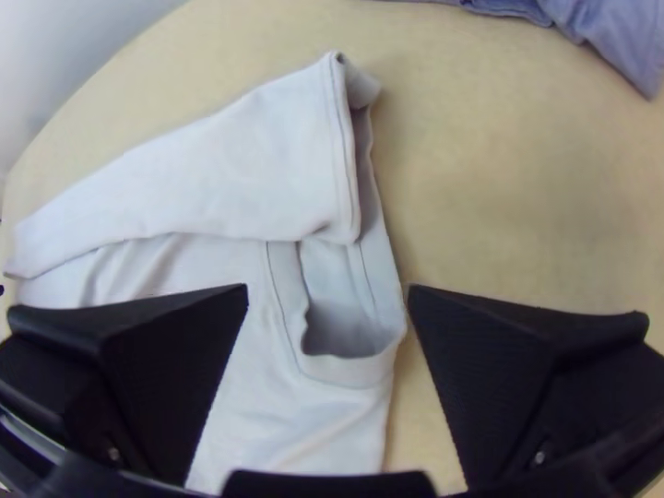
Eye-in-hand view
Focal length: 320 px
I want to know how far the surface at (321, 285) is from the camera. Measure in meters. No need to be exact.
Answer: ~0.20 m
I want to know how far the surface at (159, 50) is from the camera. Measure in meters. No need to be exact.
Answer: ~0.29 m
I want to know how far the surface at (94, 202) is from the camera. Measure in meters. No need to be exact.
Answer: ~0.28 m
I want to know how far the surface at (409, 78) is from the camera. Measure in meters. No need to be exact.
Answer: ~0.19 m
